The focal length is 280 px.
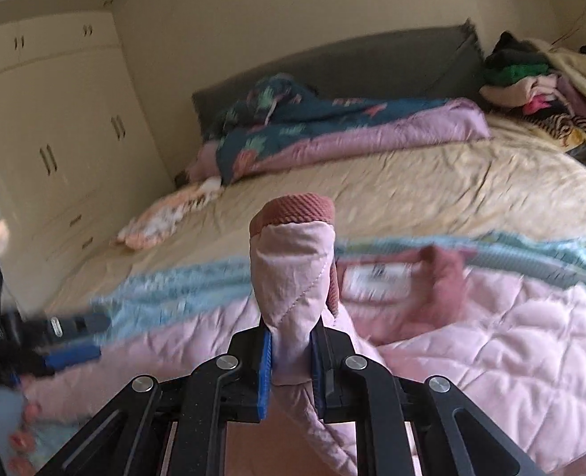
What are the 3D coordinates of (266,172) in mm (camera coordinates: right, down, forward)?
(-116, -284, 1168)

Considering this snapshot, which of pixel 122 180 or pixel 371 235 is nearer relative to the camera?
pixel 371 235

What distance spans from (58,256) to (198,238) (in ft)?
5.12

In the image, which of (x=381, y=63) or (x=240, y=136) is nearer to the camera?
(x=240, y=136)

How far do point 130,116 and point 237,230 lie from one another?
2289mm

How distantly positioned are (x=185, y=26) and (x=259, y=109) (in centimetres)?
150.1

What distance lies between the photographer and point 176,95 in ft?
6.83

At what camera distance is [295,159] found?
3.508ft

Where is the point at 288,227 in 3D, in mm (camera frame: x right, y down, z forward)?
(-1, -4, 100)

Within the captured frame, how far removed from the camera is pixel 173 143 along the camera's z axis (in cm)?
236.2

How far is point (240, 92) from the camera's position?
1.74 metres

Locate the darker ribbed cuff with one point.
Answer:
(293, 210)

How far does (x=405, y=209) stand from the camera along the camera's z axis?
0.56 metres

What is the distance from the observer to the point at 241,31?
1.66 meters

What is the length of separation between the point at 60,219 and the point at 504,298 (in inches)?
91.27

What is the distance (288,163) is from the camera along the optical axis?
1.09 metres

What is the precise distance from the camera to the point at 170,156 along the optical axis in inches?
96.95

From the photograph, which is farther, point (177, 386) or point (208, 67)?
point (208, 67)
